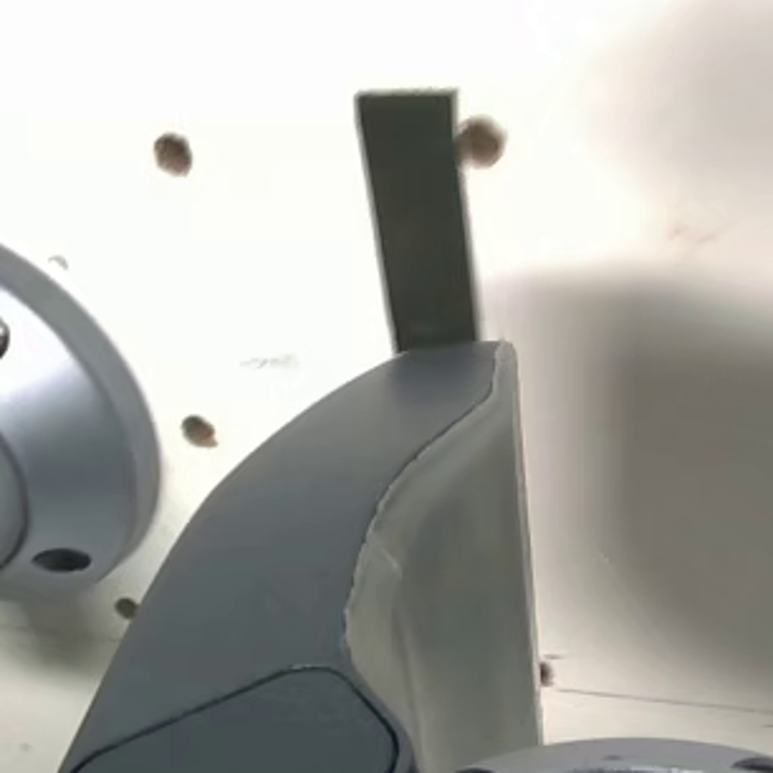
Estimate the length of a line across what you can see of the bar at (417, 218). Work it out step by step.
Real size ≈ 1.9 cm
Edges: (374, 223), (465, 214)
Size in pixels = √((465 - 374)² + (223 - 214)²) = 91 px
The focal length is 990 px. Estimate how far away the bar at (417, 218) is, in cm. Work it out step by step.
Depth = focal length · real size / size in pixels = 990 · 1.9 / 91 = 20.7 cm
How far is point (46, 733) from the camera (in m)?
0.314
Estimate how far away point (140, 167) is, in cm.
20.2
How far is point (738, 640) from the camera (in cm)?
23.5
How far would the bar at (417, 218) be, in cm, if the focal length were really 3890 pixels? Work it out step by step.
Depth = focal length · real size / size in pixels = 3890 · 1.9 / 91 = 81.2 cm
